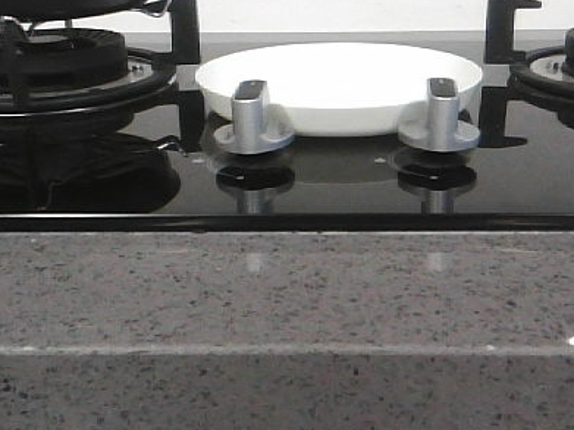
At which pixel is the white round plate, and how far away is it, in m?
(391, 77), 0.537 m
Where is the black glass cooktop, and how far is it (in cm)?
(301, 132), 39.7 cm
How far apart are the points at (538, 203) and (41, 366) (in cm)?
70.8
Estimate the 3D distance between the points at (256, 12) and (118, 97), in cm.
34.7
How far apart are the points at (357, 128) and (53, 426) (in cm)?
22.0
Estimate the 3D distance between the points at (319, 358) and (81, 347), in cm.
7.7
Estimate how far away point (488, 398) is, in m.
0.239
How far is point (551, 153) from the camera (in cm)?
83.2
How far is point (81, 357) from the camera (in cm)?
23.5
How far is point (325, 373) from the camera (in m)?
0.236
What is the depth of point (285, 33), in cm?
78.7
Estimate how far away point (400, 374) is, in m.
0.235
